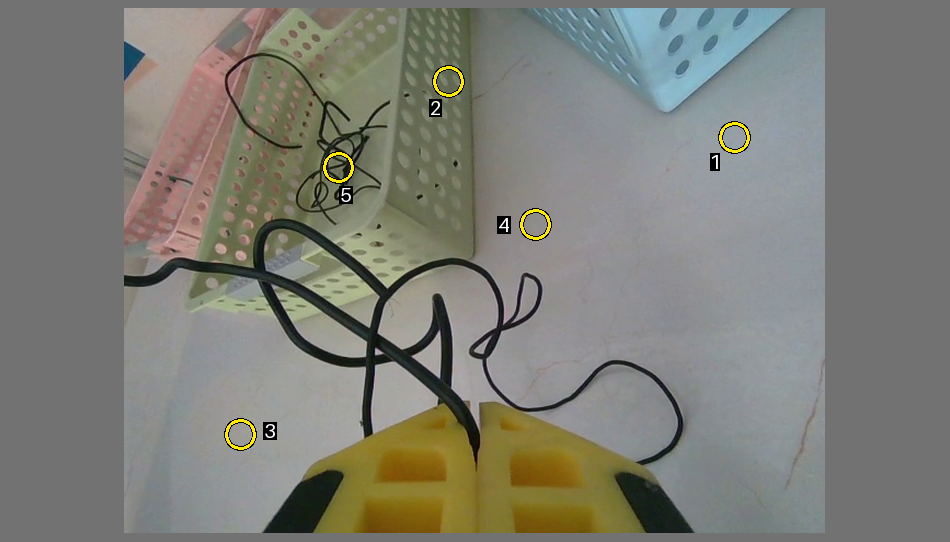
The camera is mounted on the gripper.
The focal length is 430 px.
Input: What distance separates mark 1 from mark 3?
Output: 0.40m
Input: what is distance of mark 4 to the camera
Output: 0.24m
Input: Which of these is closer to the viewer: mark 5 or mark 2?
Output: Mark 2
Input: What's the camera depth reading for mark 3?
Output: 0.35m
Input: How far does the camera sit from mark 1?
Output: 0.19m
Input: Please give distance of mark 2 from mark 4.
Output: 0.12m
